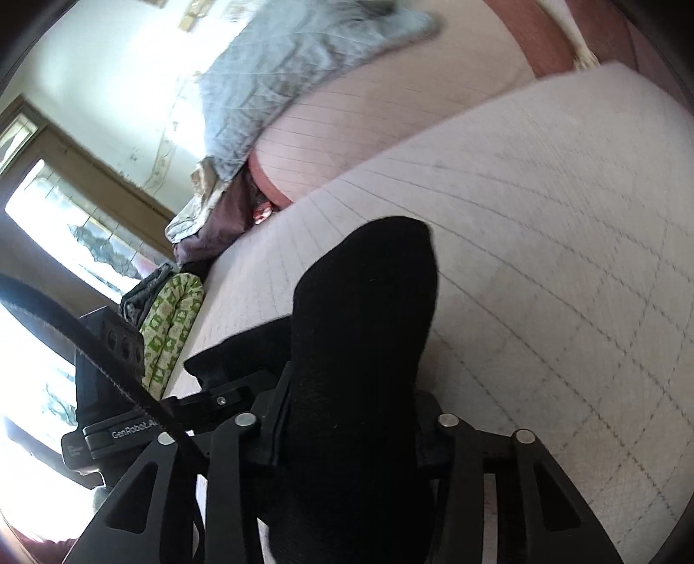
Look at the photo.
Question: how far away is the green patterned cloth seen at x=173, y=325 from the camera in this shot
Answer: 66.5 centimetres.

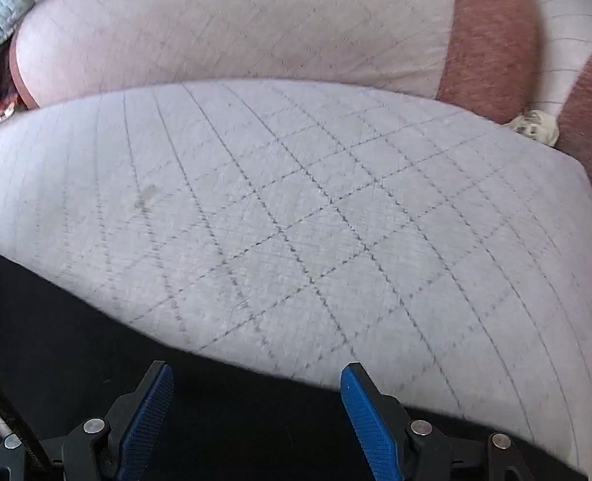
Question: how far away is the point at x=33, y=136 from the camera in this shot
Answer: 27.3 centimetres.

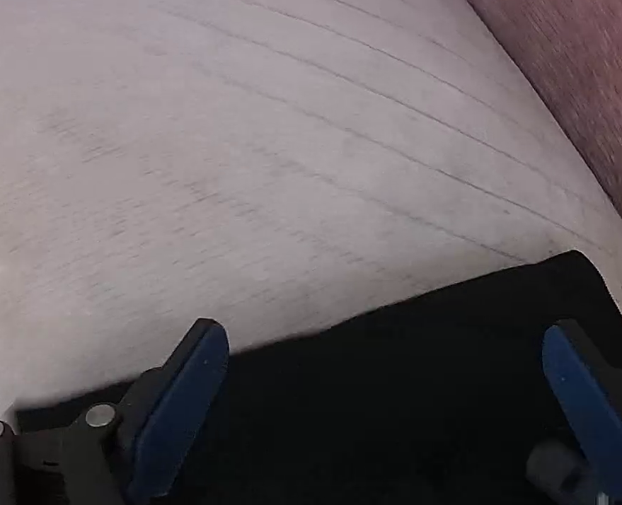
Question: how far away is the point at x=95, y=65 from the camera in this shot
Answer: 21.9 centimetres.

